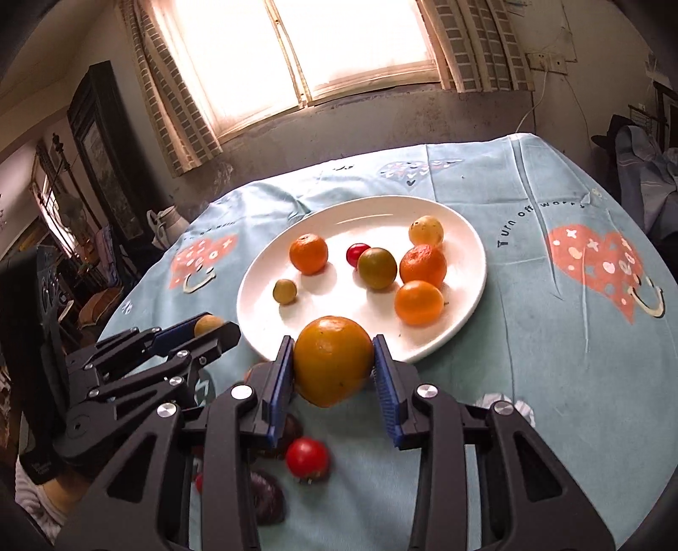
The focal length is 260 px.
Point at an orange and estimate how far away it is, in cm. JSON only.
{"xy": [334, 359], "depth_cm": 10.0}
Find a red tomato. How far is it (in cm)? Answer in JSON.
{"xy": [307, 457], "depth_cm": 13.9}
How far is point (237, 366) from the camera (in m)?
0.243
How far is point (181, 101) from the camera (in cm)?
83.4
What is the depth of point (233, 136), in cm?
104.2
